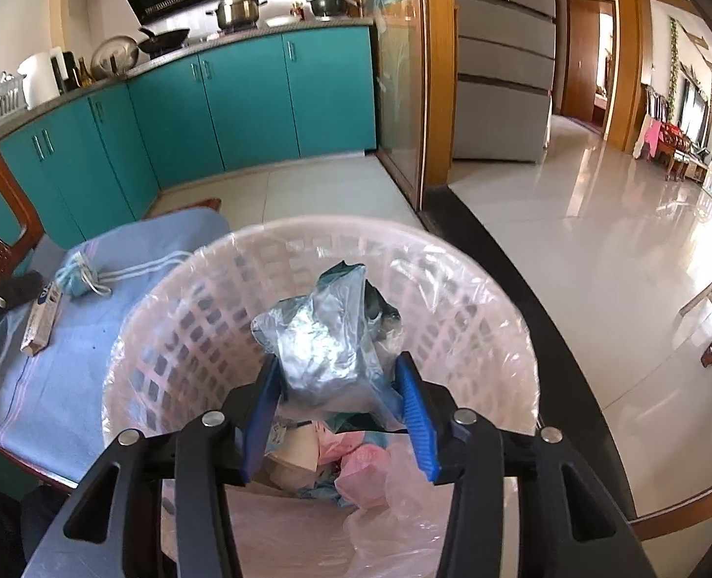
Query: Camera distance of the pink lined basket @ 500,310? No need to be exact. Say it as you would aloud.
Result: Nineteen centimetres
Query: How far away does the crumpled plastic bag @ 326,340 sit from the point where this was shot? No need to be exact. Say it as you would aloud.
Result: Eleven centimetres
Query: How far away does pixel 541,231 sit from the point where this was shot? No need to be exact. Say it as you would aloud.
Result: One hundred nine centimetres
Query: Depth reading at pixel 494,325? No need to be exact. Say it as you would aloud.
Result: Nineteen centimetres
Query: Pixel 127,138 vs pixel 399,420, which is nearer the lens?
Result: Pixel 399,420
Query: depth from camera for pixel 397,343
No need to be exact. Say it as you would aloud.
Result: Twelve centimetres
